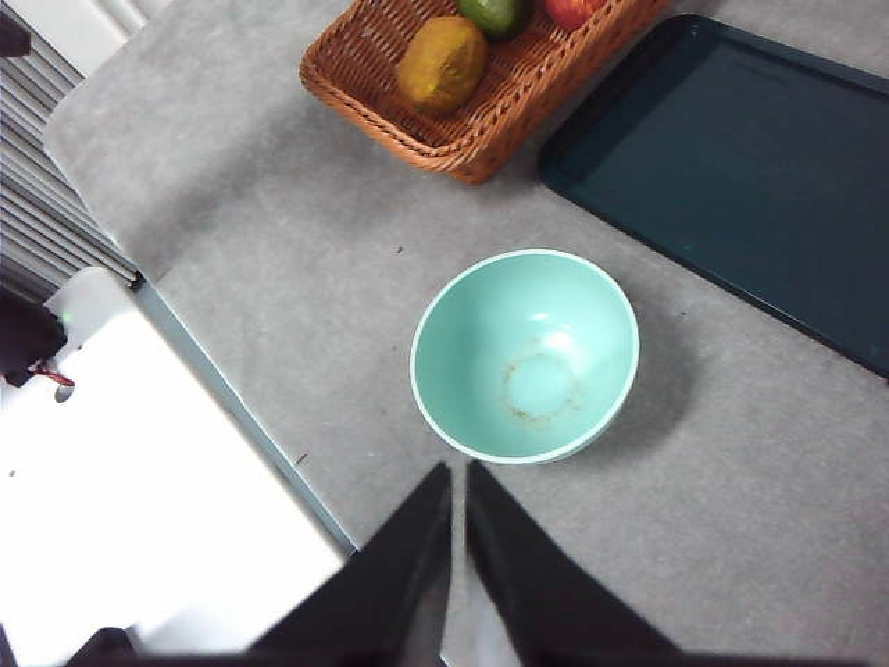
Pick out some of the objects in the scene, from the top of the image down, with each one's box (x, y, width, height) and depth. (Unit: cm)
- brown wicker basket: [300, 0, 370, 185], 49.9 cm
- black tray: [540, 15, 349, 362], 38.1 cm
- mint green bowl: [410, 249, 229, 215], 38.0 cm

